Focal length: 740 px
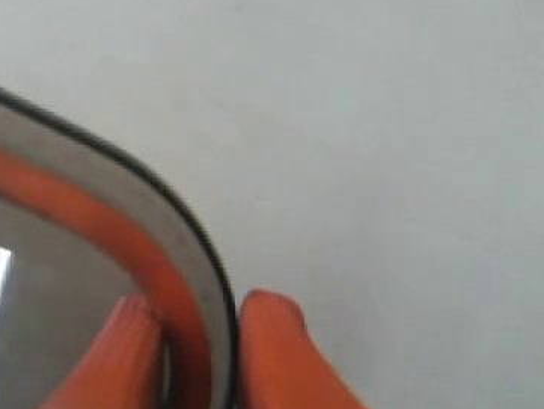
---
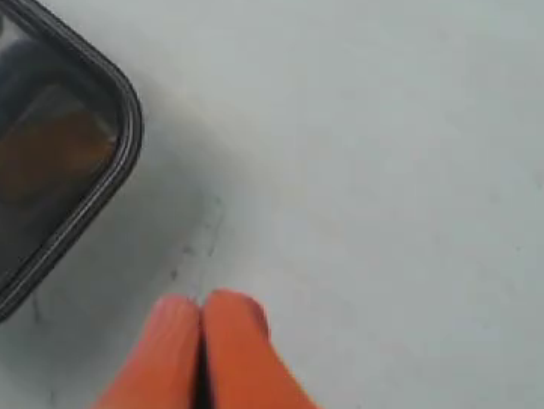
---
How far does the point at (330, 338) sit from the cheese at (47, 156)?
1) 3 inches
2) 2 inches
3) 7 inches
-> 3) 7 inches
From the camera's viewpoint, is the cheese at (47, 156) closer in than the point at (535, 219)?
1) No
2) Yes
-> 2) Yes
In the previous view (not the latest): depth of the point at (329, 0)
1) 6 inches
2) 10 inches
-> 2) 10 inches
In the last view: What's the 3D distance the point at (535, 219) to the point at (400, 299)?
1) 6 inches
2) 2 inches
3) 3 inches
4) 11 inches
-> 3) 3 inches
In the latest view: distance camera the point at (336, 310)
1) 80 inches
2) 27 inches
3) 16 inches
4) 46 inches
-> 3) 16 inches
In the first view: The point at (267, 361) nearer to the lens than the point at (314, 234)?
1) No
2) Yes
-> 2) Yes
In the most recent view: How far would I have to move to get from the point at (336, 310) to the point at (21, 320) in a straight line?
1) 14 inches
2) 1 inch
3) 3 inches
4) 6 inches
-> 4) 6 inches
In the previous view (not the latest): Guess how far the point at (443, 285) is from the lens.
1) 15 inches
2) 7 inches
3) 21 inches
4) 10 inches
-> 4) 10 inches
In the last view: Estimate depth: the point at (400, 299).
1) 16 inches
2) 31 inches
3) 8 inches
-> 1) 16 inches
